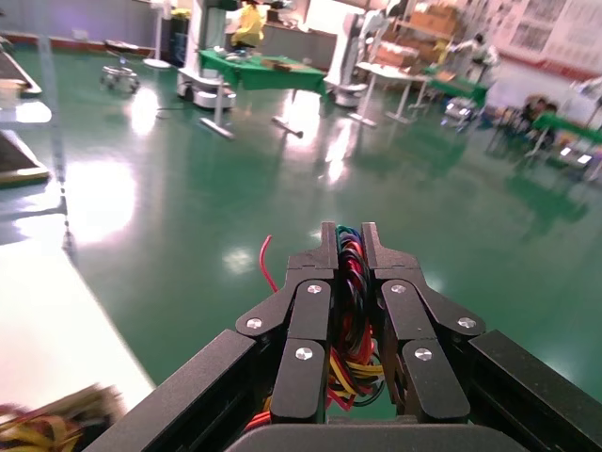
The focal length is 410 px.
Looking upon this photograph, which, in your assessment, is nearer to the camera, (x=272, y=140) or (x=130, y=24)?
(x=272, y=140)

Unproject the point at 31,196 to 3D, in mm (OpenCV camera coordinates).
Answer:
(-1009, -111, 1583)

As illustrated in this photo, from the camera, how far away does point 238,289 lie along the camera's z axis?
1.91 metres

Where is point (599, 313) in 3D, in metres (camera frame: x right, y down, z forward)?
(1.793, 0.523, 2.344)

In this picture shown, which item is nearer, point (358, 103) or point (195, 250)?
point (195, 250)

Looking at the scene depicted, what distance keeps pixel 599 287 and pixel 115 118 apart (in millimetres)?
3801

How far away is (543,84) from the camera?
535.1cm

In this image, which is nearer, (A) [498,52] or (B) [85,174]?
(B) [85,174]

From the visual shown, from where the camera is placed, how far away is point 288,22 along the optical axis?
590.5 cm

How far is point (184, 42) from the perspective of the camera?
4.77 m

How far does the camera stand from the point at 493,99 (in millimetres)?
5829

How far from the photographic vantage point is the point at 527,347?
78.26 inches

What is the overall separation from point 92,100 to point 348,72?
2.96m

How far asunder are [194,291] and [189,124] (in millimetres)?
2156

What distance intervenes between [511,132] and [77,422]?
6396 millimetres

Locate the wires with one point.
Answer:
(352, 312)

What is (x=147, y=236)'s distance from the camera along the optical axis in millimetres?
2114

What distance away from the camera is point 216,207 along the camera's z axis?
8.173 feet
